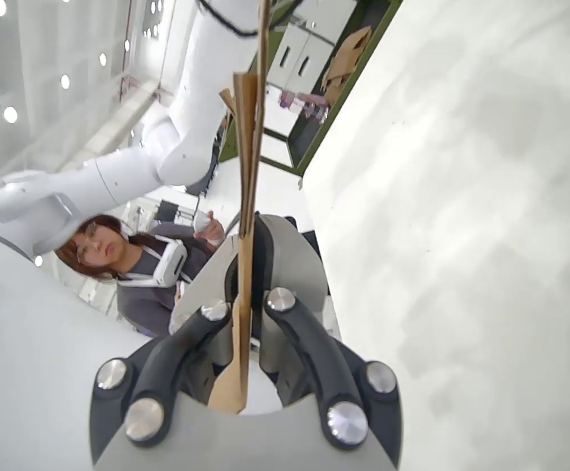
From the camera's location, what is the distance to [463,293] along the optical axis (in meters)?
0.264

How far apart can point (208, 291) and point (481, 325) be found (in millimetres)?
253

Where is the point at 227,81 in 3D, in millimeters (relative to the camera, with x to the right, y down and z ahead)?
(-74, -197, 331)

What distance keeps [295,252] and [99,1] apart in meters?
6.963

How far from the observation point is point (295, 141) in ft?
4.097

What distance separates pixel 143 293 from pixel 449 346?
935 millimetres

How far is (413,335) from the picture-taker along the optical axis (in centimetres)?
30.2

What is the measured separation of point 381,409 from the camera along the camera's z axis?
6.5 cm

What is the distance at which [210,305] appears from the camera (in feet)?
0.281

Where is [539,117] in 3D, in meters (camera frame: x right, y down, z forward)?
(0.220, -0.101, 0.233)

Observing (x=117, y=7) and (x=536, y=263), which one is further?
(x=117, y=7)

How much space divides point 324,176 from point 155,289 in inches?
27.86

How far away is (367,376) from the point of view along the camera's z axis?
0.232 ft

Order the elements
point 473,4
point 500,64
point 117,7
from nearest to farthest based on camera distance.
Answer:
point 500,64 → point 473,4 → point 117,7

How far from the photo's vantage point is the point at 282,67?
5.032 feet

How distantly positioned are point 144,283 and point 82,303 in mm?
575

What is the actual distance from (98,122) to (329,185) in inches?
256.82

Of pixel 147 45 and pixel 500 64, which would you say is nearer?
pixel 500 64

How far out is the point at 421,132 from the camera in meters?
0.362

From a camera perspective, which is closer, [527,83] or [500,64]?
[527,83]

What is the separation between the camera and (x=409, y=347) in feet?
0.995

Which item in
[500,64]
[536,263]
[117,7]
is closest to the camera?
[536,263]

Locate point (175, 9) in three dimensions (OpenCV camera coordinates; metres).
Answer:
(-2.226, -4.645, 5.078)
